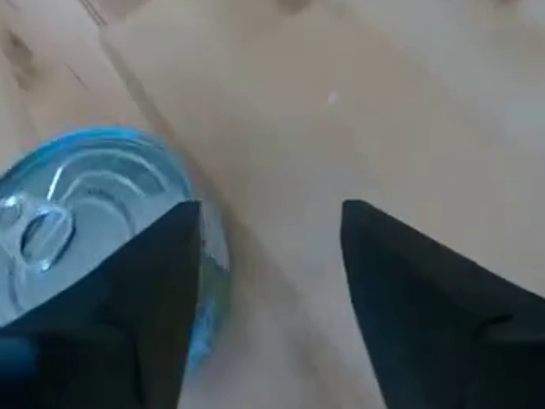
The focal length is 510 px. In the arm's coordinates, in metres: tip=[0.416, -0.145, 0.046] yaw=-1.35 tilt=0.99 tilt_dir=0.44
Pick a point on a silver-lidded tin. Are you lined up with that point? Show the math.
Silver-lidded tin: at (98, 182)
Spot straight below the gripper: (326, 301)
Gap right in the picture ≈ -0.062 m
Gap up in the picture ≈ 0.034 m
Picture right, in the arm's axes = (cos(yaw), sin(yaw)) = (cos(-1.35), sin(-1.35)) = (0.219, -0.976)
Picture up, in the arm's axes = (-sin(yaw), cos(yaw)) = (0.976, 0.219)
Move = gap right · picture right + gap up · picture up = -0.062 · (0.219, -0.976) + 0.034 · (0.976, 0.219) = (0.020, 0.068) m
Goal = tip + move = (0.416, -0.145) + (0.020, 0.068) = (0.436, -0.077) m
Length of the move = √(0.020² + 0.068²) = 0.071 m
Lined up (within 0.02 m)? 0.071 ≥ 0.02, so no
